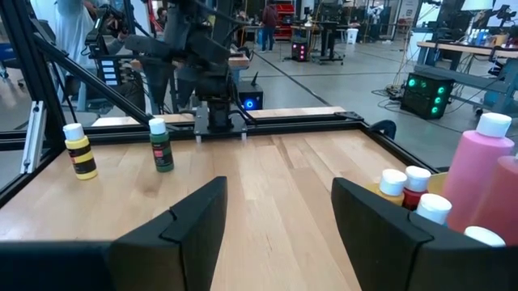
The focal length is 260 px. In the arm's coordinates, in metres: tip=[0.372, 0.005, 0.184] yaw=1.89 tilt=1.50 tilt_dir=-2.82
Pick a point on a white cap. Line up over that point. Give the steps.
White cap: at (494, 125)
Where the gripper would land: below the image
Error right in the image ≈ 0.265 m
Error up in the image ≈ 0.196 m
Image right, in the arm's axes = (cos(yaw), sin(yaw)) = (cos(1.89), sin(1.89)) = (-0.314, 0.949)
Image up, in the arm's axes = (-sin(yaw), cos(yaw)) = (-0.949, -0.314)
Move = error right × image right + error up × image up = 0.265 × (-0.314, 0.949) + 0.196 × (-0.949, -0.314) = (-0.269, 0.190) m
Goal = tip + move = (0.372, 0.005) + (-0.269, 0.190) = (0.103, 0.195) m
Distance to move = √((-0.269)² + 0.190²) = 0.329 m
Lined up to begin with (within 0.02 m)? 0.329 ≥ 0.02, so no
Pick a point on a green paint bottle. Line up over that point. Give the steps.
Green paint bottle: at (159, 137)
Where the gripper would land: below the image
Error right in the image ≈ -0.190 m
Error up in the image ≈ 0.341 m
Image right, in the arm's axes = (cos(yaw), sin(yaw)) = (cos(1.89), sin(1.89)) = (-0.314, 0.949)
Image up, in the arm's axes = (-sin(yaw), cos(yaw)) = (-0.949, -0.314)
Move = error right × image right + error up × image up = -0.190 × (-0.314, 0.949) + 0.341 × (-0.949, -0.314) = (-0.264, -0.287) m
Goal = tip + move = (0.372, 0.005) + (-0.264, -0.287) = (0.108, -0.282) m
Distance to move = √((-0.264)² + (-0.287)²) = 0.390 m
Lined up to begin with (within 0.02 m)? 0.390 ≥ 0.02, so no
